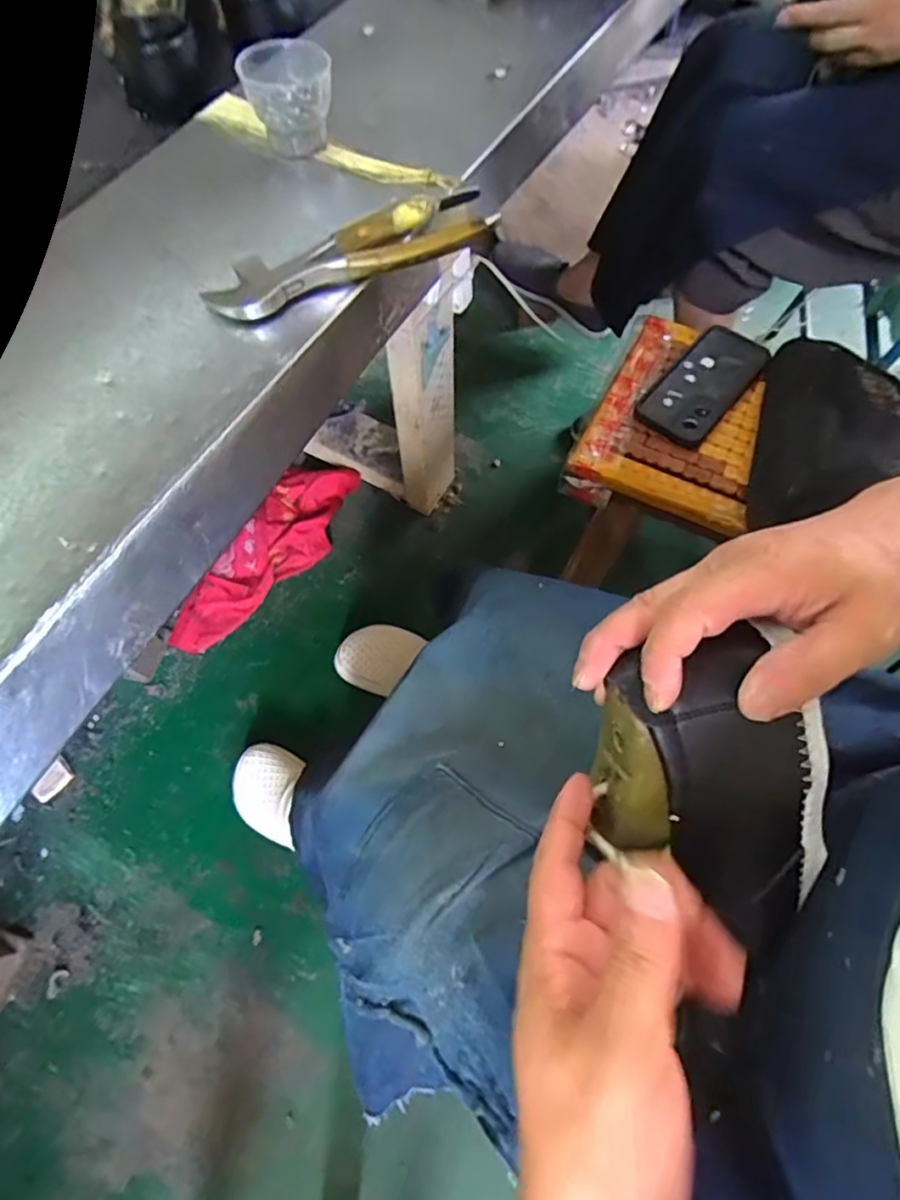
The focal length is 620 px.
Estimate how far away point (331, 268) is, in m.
0.390
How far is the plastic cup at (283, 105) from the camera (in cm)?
45.1
